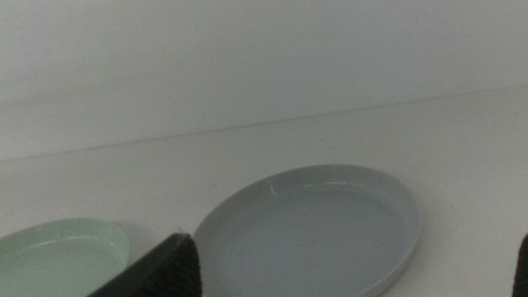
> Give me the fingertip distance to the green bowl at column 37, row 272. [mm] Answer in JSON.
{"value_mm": 412}
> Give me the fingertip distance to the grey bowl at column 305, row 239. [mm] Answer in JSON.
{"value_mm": 311}
